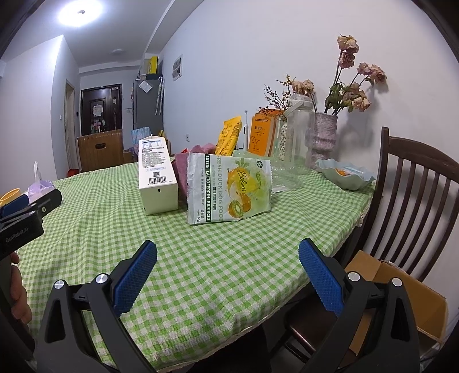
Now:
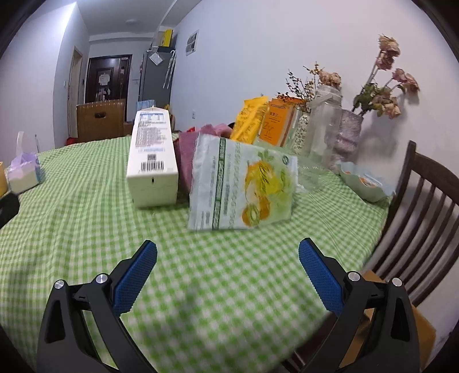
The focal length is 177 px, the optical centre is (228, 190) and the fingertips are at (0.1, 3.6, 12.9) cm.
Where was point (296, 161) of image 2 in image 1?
[269, 163]
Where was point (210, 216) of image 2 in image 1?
[203, 212]
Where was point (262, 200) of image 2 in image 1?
[244, 197]
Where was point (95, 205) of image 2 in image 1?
[114, 215]
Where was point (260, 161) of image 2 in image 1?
[237, 167]
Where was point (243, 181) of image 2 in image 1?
[225, 183]
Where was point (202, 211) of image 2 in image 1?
[197, 209]
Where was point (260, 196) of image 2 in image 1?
[241, 194]
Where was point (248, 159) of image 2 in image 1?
[228, 167]
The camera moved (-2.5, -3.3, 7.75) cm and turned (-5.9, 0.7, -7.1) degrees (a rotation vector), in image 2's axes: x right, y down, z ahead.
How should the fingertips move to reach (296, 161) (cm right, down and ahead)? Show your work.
Same point in image 1: (269, 163)
Lens distortion: too large to triangulate
Depth by eye ≈ 29.0 cm
Right of the camera ≈ 11.9 cm
Down from the camera ≈ -5.1 cm
Offset = (right, down, depth) − fingertips = (11.9, -5.1, 29.0) − (0.1, 3.6, 12.9) = (11.8, -8.7, 16.1) cm
Between the fingers? no
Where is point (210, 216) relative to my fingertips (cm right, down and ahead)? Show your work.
Same point in image 1: (203, 212)
Lens distortion: small
Without the rotation = (203, 212) rotated by (5.9, -0.7, 7.1) degrees = (200, 190)
Shift in y = 190 − 216 = -26 px
Pixels from centre = 190 − 190 = 0 px
Depth = (focal length × move down − pixels from centre × move ahead) / shift = (177 × (-3.3) − 0 × 7.75) / (-26) = (-584.1 − 0) / (-26) = -584.1 / (-26) = 22.5 cm
Right of the camera = (x − centre x) × depth / focal length = (210 − 228) × 22.5 / 177 = -2.3 cm
Down from the camera = (y − centre y) × depth / focal length = (216 − 190) × 22.5 / 177 = 3.3 cm
Offset = (right, down, depth) − fingertips = (-2.3, 3.3, 22.5) − (0.1, 3.6, 12.9) = (-2.4, -0.3, 9.6) cm
Between the fingers? no
